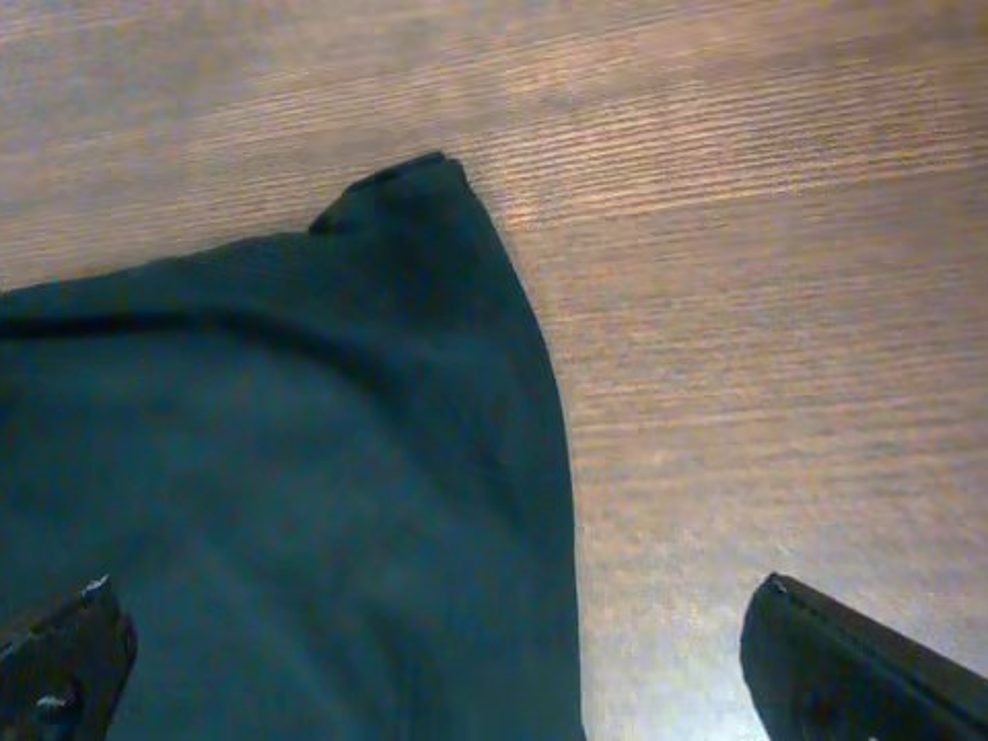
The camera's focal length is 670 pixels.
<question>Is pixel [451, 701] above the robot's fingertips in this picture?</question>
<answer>No.</answer>
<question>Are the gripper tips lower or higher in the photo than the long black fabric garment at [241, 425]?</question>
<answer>Lower.</answer>
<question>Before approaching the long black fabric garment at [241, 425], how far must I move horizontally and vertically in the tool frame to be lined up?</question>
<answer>Left 7.1 centimetres, down 4.9 centimetres.</answer>
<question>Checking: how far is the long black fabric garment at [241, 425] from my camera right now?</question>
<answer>24.3 centimetres.</answer>
